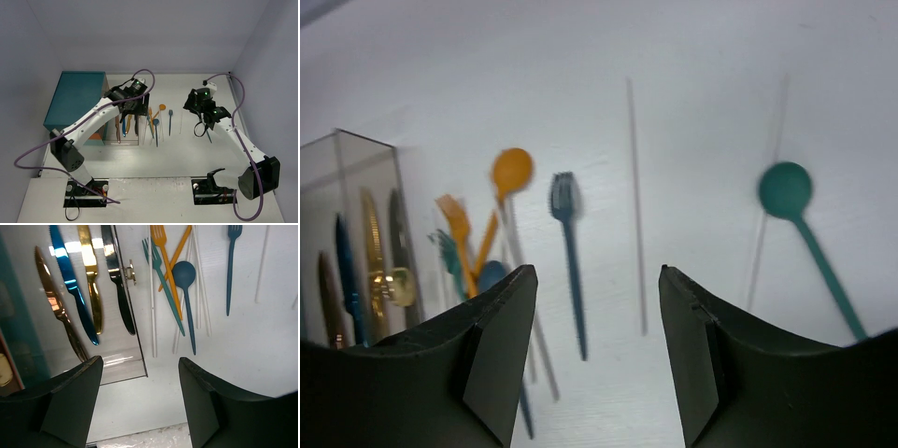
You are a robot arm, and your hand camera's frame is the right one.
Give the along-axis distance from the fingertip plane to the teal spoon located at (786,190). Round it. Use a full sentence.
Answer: Along the gripper's pointing direction, the teal spoon located at (786,190) lies ahead of the fingertips by 12 cm.
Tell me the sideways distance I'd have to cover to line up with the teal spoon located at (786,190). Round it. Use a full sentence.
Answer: Lining my fingers up with the teal spoon located at (786,190) takes a sideways move of 15 cm to the right.
